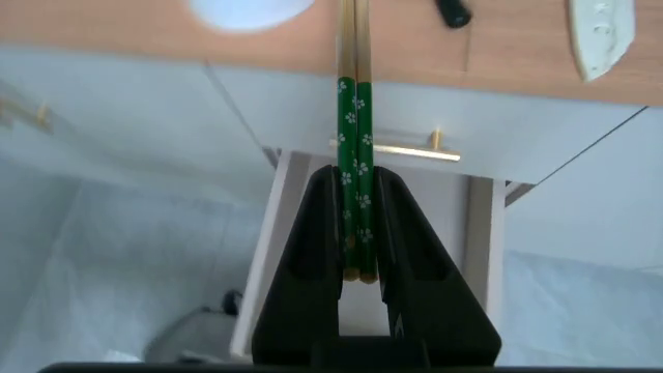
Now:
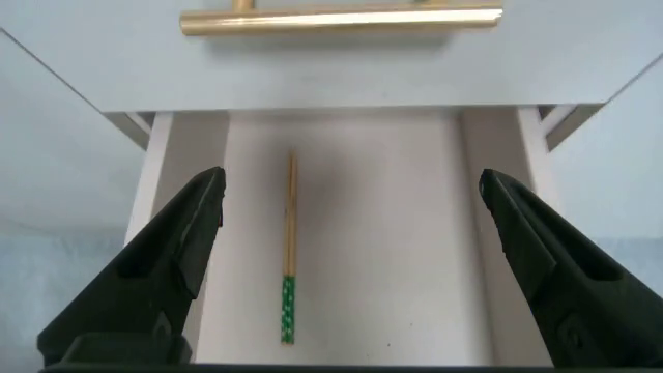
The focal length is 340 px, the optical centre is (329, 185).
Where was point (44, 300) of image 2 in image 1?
[154, 234]
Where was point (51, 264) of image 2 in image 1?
[159, 209]
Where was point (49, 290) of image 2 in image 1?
[157, 227]
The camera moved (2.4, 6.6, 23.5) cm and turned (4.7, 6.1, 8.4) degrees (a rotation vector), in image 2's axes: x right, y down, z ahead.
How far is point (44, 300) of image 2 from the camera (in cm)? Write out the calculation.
In image 1: (154, 234)
Lens distortion: small
Corrected for the turn = (154, 234) rotated by (-4.7, -6.1, -8.4) degrees = (114, 297)
Shift in x = 114 - 44 = 70 px
Pixels from centre = 114 - 329 = -215 px
Depth = (focal length * move right - pixels from centre * move ahead) / shift = (340 * 2.4 - (-215) * 23.5) / 70 = (816 - (-5052.5)) / 70 = 5868.5 / 70 = 83.8 cm
